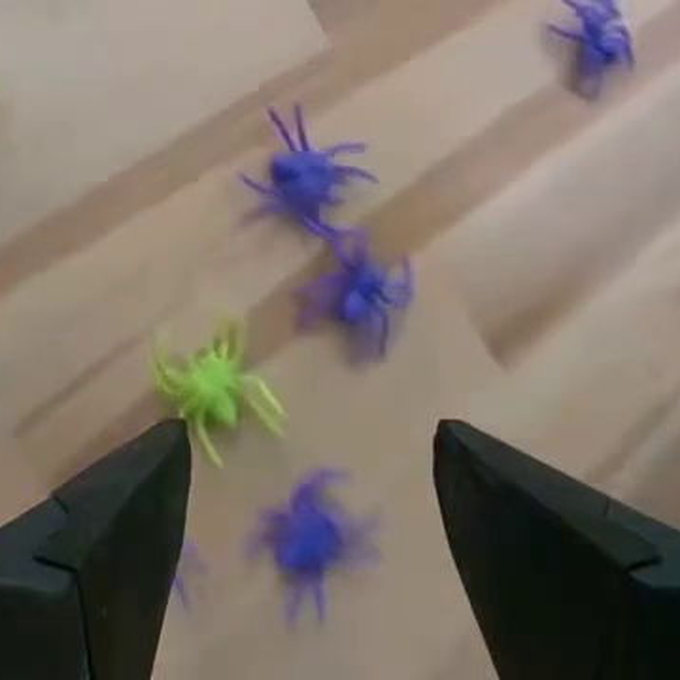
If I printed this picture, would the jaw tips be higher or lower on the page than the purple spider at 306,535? Higher.
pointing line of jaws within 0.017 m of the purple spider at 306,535 Nope.
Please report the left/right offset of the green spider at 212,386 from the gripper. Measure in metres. Left 0.022 m.
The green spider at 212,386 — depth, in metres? 0.139 m.
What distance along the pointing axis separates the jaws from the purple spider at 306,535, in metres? 0.025 m.
